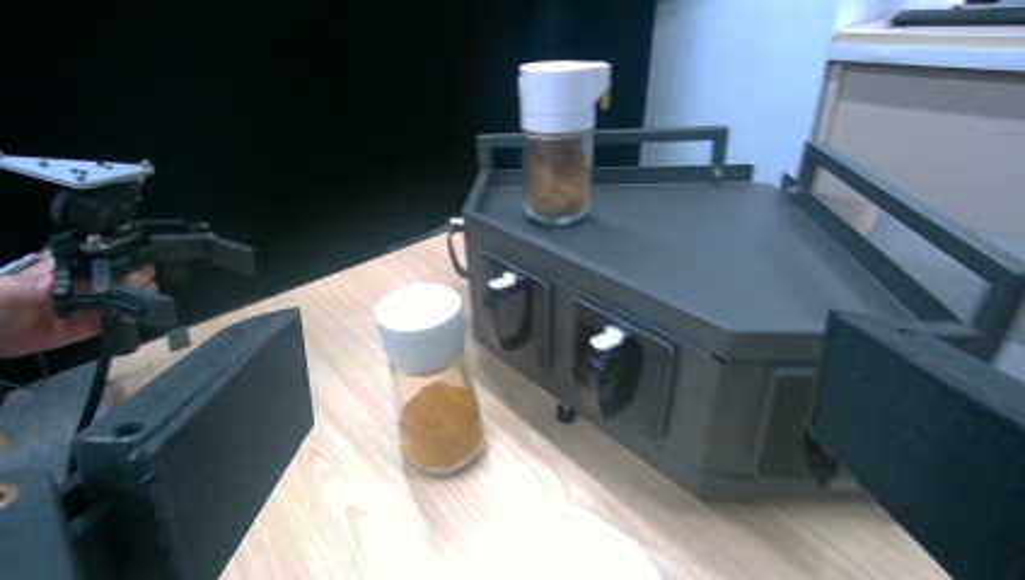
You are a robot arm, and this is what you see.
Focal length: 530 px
The actual length of the orange jar at pixel (x=433, y=383) is close to fourteen centimetres.
The orange jar at pixel (x=433, y=383) is roughly five centimetres across.
